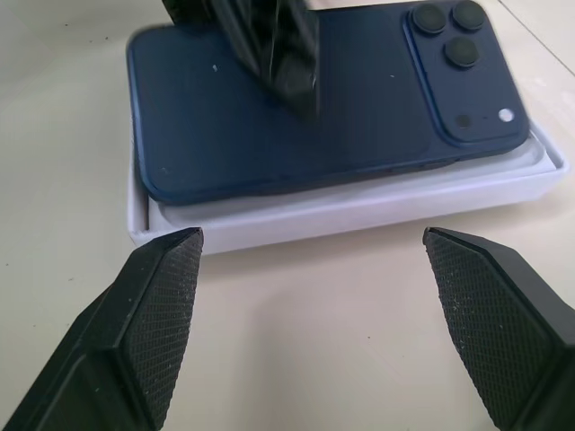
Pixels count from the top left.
### For the spot at (530, 170) and the spot at (272, 48), which is farther from the camera?
spot at (530, 170)

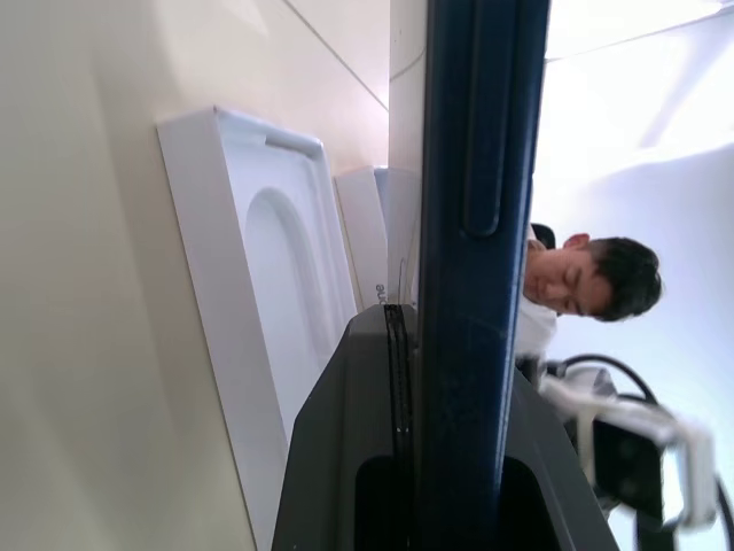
### For the spot at (602, 299) and the spot at (232, 247), which is farther from the camera?
spot at (602, 299)

